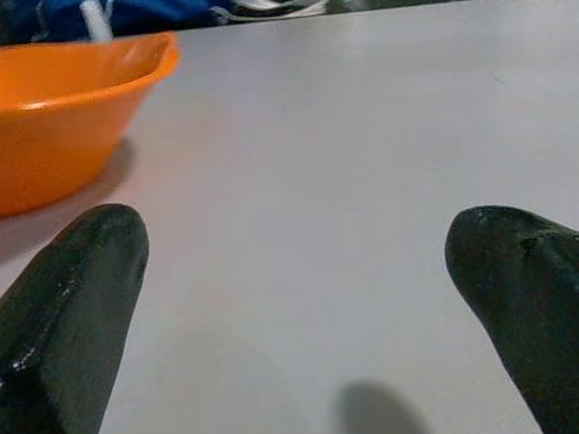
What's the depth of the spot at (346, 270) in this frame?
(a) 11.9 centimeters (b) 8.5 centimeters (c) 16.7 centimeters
(c)
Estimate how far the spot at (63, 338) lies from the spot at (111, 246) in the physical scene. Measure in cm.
2.1 centimeters
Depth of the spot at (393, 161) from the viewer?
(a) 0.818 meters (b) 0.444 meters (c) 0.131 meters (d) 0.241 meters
(d)
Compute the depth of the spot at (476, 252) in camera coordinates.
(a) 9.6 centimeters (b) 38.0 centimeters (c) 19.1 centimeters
(a)
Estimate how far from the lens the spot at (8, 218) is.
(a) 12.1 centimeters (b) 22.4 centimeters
(b)
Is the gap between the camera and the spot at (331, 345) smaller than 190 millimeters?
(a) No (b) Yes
(b)
